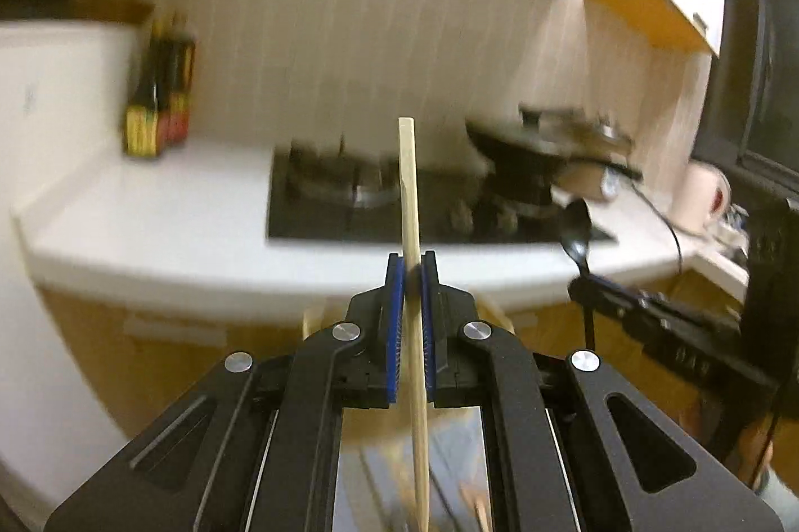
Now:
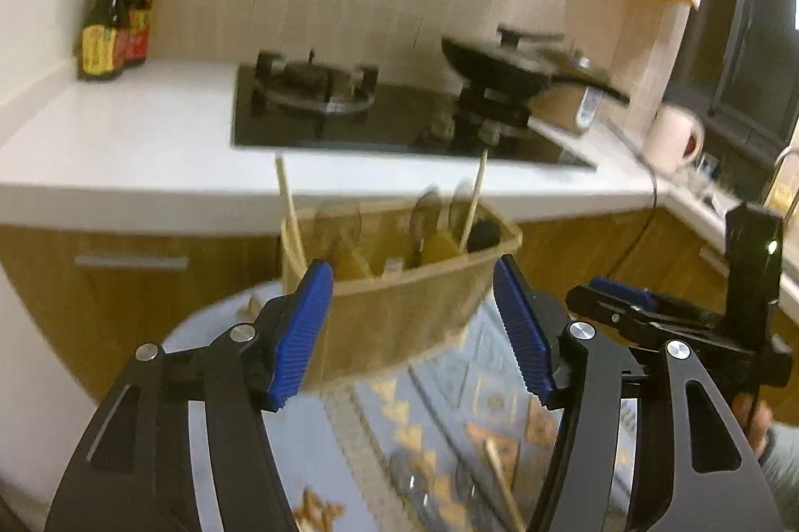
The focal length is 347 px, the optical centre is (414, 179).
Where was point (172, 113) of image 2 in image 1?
[211, 202]
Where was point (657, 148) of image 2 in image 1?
[684, 208]
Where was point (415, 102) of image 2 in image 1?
[441, 186]
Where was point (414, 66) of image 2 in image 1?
[443, 144]
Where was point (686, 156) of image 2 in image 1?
[713, 213]
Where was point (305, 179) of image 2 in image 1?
[334, 272]
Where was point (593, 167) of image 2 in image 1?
[615, 241]
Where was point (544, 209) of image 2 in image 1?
[559, 290]
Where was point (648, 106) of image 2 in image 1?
[677, 162]
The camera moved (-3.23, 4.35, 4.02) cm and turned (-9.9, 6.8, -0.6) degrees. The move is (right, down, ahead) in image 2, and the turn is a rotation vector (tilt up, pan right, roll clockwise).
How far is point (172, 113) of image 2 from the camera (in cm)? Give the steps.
Match in image 1: (211, 202)
Lens distortion: too large to triangulate
Depth ≈ 37.0 cm
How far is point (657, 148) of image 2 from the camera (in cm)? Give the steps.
Match in image 1: (684, 208)
Lens distortion: too large to triangulate
Depth ≈ 94.6 cm
